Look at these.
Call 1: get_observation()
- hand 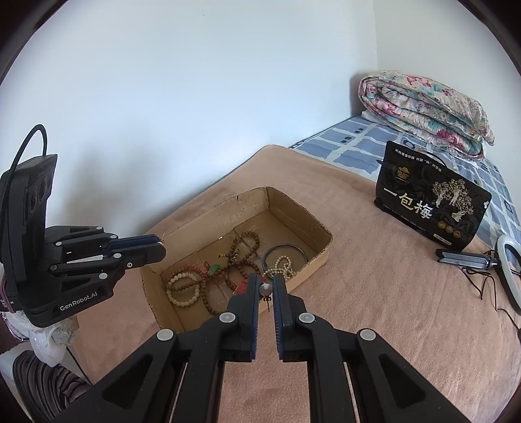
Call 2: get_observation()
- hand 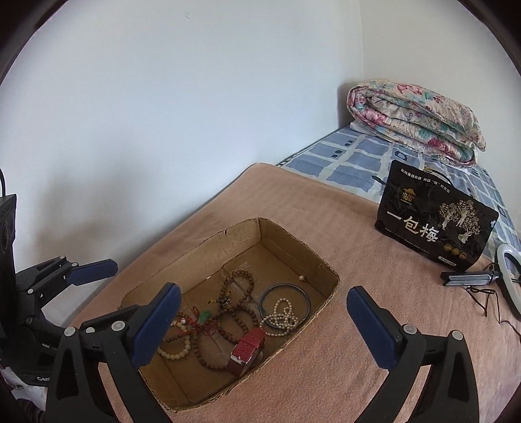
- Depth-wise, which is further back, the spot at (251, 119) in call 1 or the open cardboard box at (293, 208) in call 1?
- The more distant is the spot at (251, 119) in call 1.
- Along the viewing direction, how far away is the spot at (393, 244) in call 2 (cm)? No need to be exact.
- I'd say 33 centimetres.
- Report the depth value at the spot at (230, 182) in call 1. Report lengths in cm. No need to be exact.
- The camera is 48 centimetres from the spot at (230, 182) in call 1.
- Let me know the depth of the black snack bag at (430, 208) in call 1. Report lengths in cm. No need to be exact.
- Approximately 27 centimetres.
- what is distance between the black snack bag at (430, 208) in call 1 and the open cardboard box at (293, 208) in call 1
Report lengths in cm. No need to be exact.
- About 27 centimetres, straight-line.
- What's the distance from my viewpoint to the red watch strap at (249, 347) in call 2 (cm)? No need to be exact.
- Maybe 18 centimetres.
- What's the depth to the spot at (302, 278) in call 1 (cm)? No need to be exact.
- Roughly 27 centimetres from the viewpoint.
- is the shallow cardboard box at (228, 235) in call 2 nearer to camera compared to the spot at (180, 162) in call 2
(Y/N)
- Y
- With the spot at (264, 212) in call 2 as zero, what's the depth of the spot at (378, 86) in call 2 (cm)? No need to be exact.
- The spot at (378, 86) in call 2 sits 20 centimetres further back.
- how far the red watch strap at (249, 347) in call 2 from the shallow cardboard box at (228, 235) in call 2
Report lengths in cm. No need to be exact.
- Somewhere around 17 centimetres.
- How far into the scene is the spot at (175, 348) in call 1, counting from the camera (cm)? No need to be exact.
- The camera is 6 centimetres from the spot at (175, 348) in call 1.
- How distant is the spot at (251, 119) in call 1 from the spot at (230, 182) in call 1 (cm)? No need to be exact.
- Roughly 19 centimetres.
